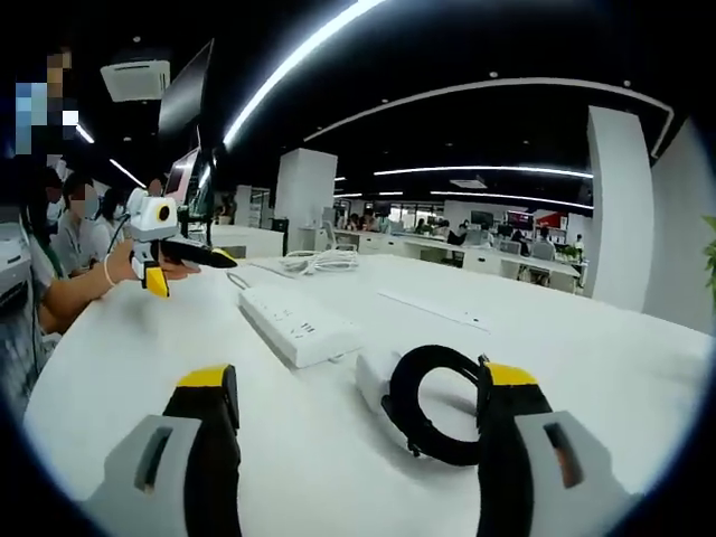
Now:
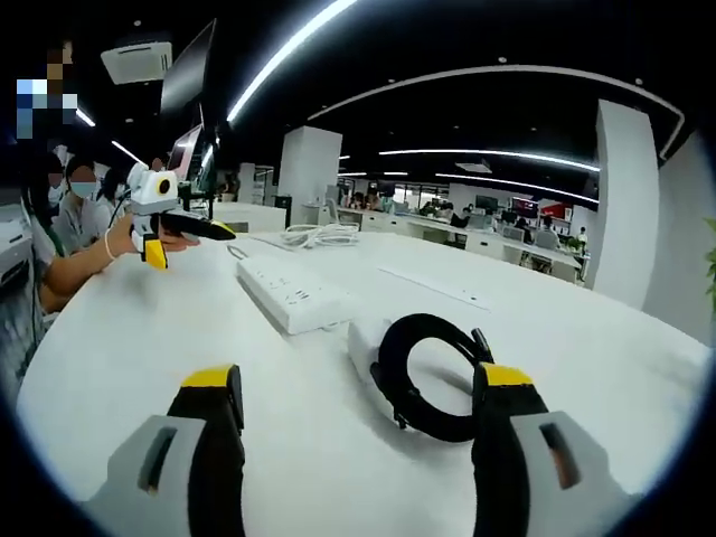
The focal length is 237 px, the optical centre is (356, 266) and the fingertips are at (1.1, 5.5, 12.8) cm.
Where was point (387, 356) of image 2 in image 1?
[398, 388]
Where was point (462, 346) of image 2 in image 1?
[468, 371]
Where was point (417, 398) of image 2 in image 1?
[430, 429]
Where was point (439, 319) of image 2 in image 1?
[447, 349]
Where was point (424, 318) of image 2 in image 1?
[433, 349]
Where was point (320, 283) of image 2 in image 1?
[323, 313]
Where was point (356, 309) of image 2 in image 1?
[360, 339]
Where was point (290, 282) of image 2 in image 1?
[293, 313]
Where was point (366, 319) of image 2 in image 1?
[371, 348]
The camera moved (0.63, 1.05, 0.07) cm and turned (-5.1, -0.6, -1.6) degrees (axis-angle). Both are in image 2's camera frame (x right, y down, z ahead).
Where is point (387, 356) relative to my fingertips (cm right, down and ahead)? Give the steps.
In image 1: (398, 388)
Lens distortion: too large to triangulate
Estimated depth ≈ 14.0 cm
Right of the camera ≈ 1.9 cm
Down from the camera ≈ 5.6 cm
From the fingertips = (right, down, depth) − fingertips = (1.9, 5.6, 14.0) − (1.1, 5.5, 12.8) = (0.8, 0.1, 1.2) cm
If I closed now, would that point be between the fingertips? maybe
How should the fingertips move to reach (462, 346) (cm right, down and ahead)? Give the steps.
In image 1: (468, 371)
Lens distortion: too large to triangulate
Estimated depth ≈ 16.4 cm
Right of the camera ≈ 8.3 cm
Down from the camera ≈ 6.2 cm
From the fingertips = (right, down, depth) − fingertips = (8.3, 6.2, 16.4) − (1.1, 5.5, 12.8) = (7.2, 0.7, 3.6) cm
If I closed now, would that point be between the fingertips? no
